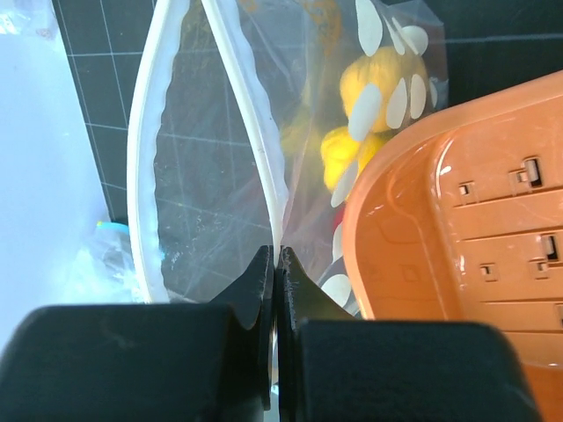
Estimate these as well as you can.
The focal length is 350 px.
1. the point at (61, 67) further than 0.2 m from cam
Yes.
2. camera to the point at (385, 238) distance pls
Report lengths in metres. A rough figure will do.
0.23 m.
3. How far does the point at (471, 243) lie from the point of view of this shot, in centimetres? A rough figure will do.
30 cm.
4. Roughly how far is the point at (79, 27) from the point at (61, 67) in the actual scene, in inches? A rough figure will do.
4 in.
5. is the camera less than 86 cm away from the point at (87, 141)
Yes.
